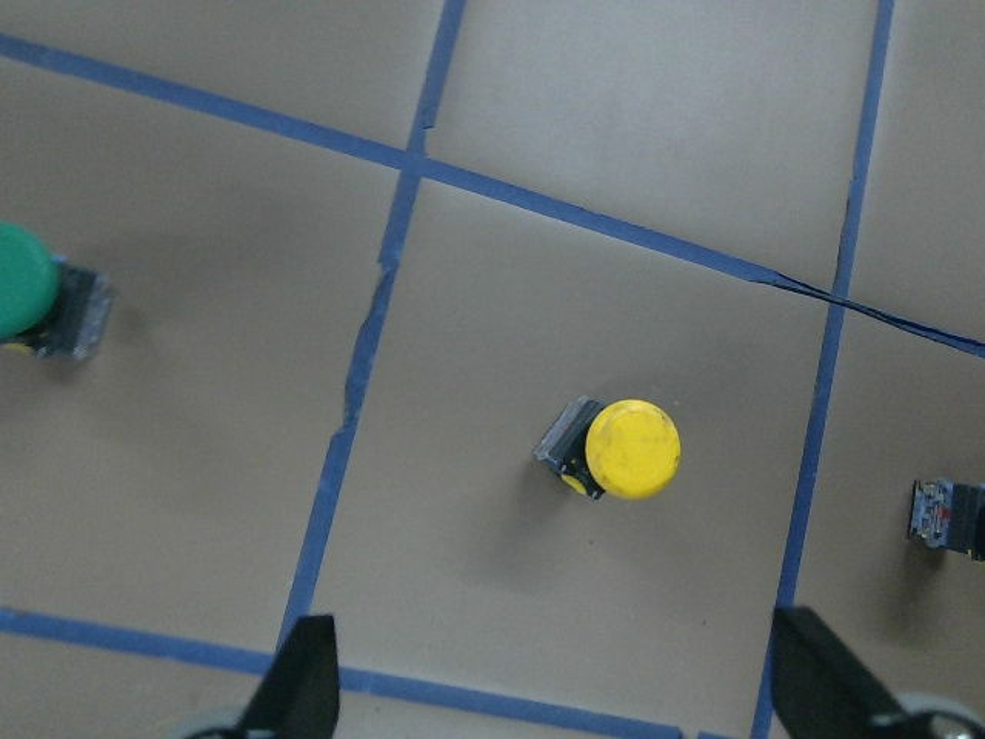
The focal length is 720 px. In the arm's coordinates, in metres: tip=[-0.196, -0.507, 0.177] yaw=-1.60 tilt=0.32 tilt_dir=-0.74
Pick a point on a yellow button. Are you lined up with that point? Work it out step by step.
Yellow button: pixel (634, 442)
Going straight down, the gripper lands at: (443, 544)
Error right in the image ≈ 0.065 m
Error up in the image ≈ 0.044 m
Image right, in the arm's axes = (cos(yaw), sin(yaw)) = (cos(-1.60), sin(-1.60)) = (-0.029, -1.000)
Image up, in the arm's axes = (-sin(yaw), cos(yaw)) = (1.000, -0.029)
Move = error right × image right + error up × image up = 0.065 × (-0.029, -1.000) + 0.044 × (1.000, -0.029) = (0.042, -0.066) m
Goal = tip + move = (-0.196, -0.507) + (0.042, -0.066) = (-0.154, -0.573) m
Distance to move = √(0.042² + (-0.066)²) = 0.078 m
Lined up (within 0.02 m)? 0.078 ≥ 0.02, so no
